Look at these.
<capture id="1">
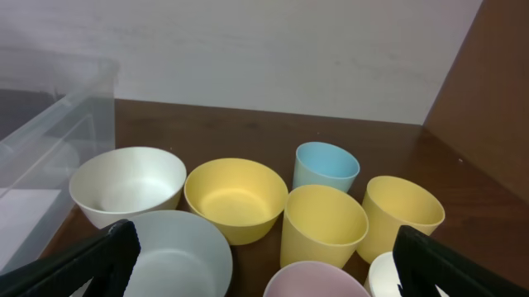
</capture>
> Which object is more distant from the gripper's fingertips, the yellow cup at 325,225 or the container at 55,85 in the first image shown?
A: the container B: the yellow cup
A
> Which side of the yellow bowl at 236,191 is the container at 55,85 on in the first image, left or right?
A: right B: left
B
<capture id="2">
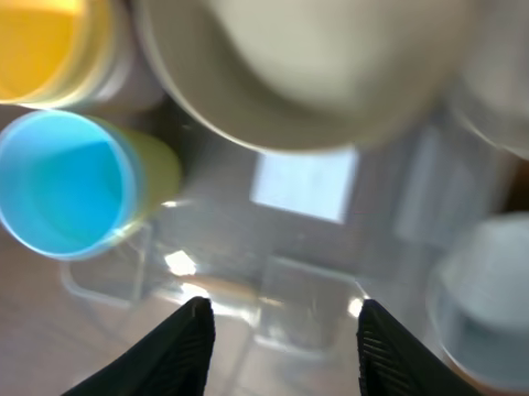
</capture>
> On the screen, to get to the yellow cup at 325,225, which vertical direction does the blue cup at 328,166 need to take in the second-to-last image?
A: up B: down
B
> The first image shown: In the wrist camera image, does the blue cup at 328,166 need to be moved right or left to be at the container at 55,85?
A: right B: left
B
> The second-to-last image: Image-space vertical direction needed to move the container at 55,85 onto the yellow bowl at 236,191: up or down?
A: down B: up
A
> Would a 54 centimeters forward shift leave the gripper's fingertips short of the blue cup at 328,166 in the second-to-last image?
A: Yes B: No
B
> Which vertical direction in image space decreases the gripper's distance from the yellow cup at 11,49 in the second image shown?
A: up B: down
A
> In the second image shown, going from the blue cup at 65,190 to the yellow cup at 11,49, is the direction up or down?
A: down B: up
B
